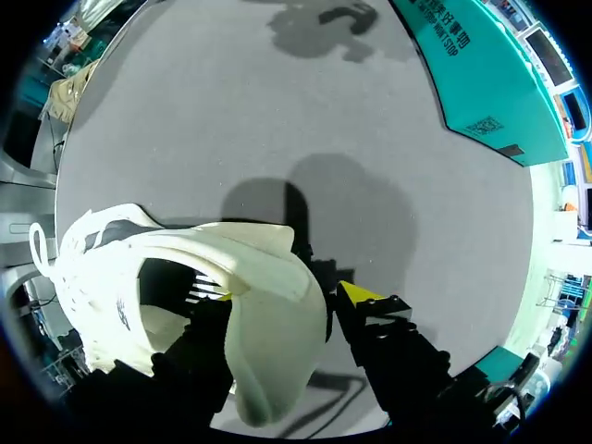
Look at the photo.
- lens-to-surface at (x=403, y=156) distance: 16.3 centimetres
- the surface at (x=215, y=186) distance from lens: 15.3 centimetres
- the surface at (x=158, y=99) z distance from camera: 15.0 centimetres
